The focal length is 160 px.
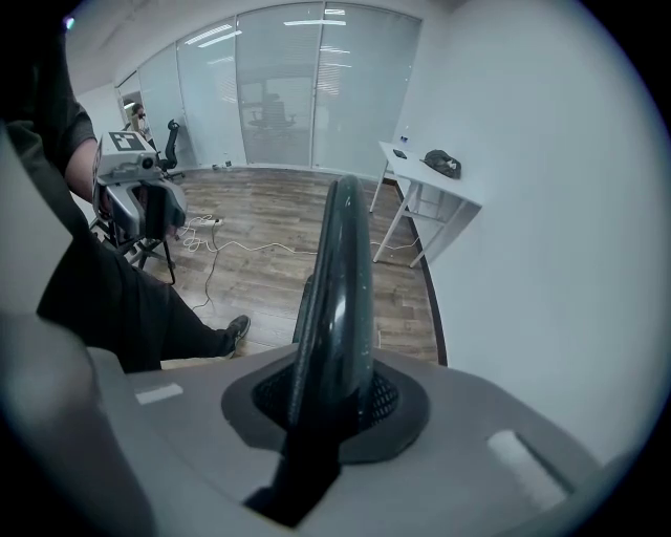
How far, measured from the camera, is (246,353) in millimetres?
869

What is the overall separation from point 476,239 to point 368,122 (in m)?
2.01

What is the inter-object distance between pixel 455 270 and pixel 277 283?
1314 millimetres

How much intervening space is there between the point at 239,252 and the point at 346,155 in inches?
79.88

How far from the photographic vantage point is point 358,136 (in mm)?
1862

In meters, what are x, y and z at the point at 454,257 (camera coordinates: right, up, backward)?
(0.898, 0.058, -0.977)

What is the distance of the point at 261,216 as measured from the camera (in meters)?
1.62

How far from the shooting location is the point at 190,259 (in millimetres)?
1227

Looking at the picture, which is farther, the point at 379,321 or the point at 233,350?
the point at 379,321

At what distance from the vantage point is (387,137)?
1.79m

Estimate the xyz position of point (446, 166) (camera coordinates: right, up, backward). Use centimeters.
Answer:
(82.0, 70.4, -86.8)

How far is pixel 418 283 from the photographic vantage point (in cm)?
127.7

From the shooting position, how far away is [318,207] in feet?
5.79

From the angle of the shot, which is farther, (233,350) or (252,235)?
(252,235)

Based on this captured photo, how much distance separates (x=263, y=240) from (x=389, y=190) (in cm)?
195.9

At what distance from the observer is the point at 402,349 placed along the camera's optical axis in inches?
37.72

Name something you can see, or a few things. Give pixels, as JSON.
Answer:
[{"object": "backrest", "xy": [338, 274]}]

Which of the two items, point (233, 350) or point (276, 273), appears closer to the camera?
point (233, 350)
